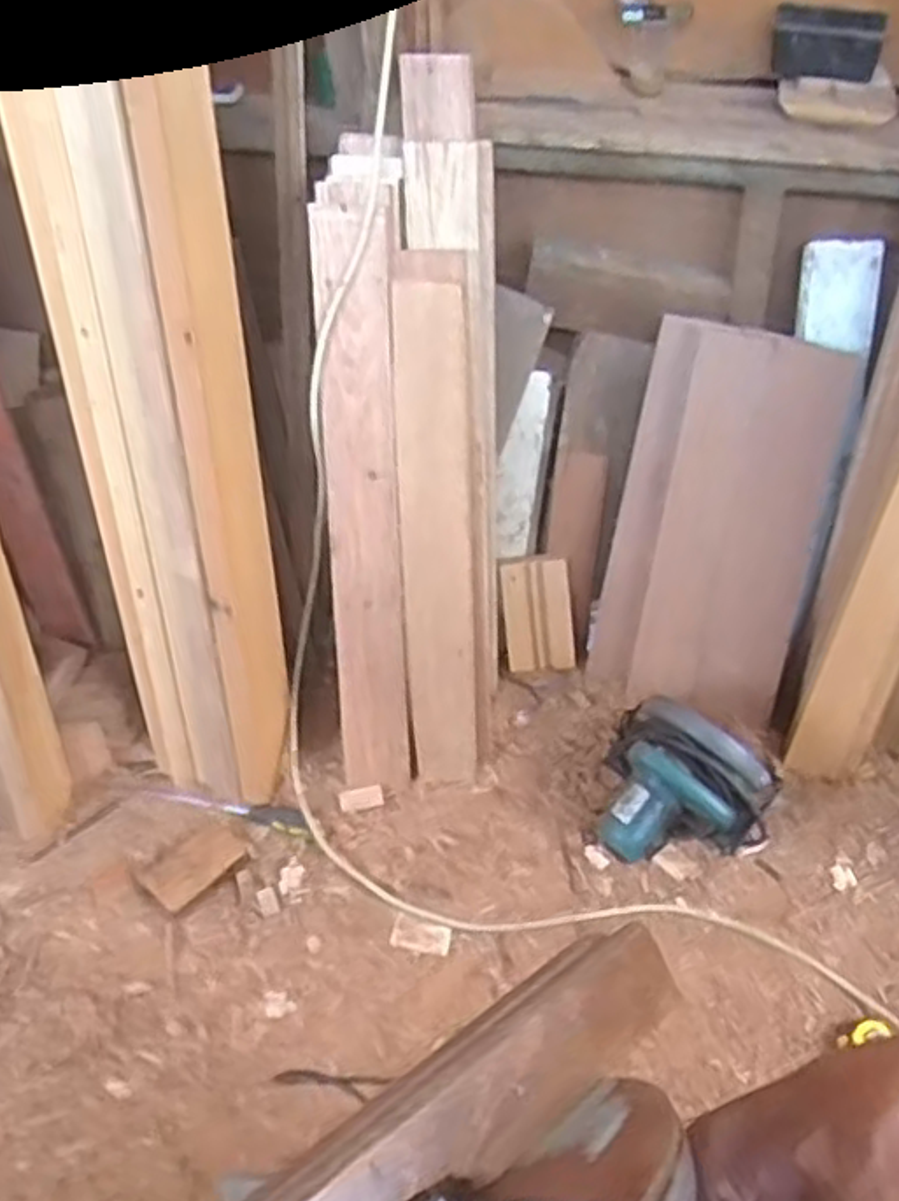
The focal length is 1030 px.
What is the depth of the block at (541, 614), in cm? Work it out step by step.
Edges: (531, 555), (543, 672)
Physical size ≈ 18.8 cm
Size in pixels = sqrt((543 - 531)^2 + (672 - 555)^2) = 118 px
Depth = focal length * physical size / size in pixels = 1030 * 18.8 / 118 = 164.1 cm
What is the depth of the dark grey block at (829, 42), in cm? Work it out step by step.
Edges: (770, 42), (883, 42)
Physical size ≈ 14.2 cm
Size in pixels = 883 - 770 = 113 px
Depth = focal length * physical size / size in pixels = 1030 * 14.2 / 113 = 129.4 cm
